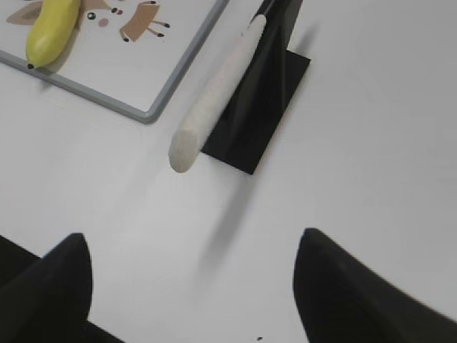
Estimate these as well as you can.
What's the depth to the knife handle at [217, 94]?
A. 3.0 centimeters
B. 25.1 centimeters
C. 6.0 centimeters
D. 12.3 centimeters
B
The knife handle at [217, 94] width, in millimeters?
18 millimeters
